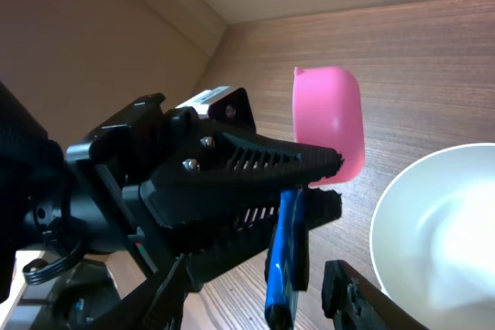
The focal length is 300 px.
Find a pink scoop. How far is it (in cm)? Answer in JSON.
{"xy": [326, 90], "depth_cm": 15.1}
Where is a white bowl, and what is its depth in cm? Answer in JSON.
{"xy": [462, 230], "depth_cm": 29.3}
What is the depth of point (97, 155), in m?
0.120
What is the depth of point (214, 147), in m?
0.149
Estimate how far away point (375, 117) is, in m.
0.444
